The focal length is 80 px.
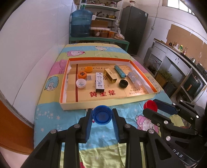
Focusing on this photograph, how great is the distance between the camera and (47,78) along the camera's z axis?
0.263 metres

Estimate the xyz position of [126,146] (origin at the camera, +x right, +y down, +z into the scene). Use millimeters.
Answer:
(52, 125, 138)

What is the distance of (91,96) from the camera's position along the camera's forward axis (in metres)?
0.220

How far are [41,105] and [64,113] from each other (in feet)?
0.265

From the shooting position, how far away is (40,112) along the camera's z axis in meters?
0.158

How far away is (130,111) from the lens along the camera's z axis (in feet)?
0.662

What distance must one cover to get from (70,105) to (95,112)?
0.076m

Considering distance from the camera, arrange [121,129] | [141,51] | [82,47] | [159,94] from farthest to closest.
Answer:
[141,51], [82,47], [159,94], [121,129]

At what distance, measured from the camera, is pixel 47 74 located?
26.2 centimetres

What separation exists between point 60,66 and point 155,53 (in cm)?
151.7

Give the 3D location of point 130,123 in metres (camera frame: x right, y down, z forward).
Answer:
(0.072, 0.083, 0.179)

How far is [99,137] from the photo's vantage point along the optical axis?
14.9 centimetres

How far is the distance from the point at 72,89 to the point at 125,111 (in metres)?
0.164

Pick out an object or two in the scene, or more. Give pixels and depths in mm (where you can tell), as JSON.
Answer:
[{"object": "black cap", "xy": [123, 83], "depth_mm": 267}, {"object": "white carton", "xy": [99, 82], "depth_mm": 243}, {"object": "white cap", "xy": [81, 83], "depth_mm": 235}, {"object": "shallow orange-rimmed box", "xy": [108, 101], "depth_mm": 187}, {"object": "teal tube", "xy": [120, 71], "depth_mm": 302}, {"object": "clear bottle", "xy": [134, 80]}]

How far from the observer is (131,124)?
6.98 inches

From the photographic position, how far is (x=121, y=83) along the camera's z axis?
0.258 m

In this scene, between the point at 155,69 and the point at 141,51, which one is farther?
the point at 141,51

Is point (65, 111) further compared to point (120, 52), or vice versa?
point (120, 52)
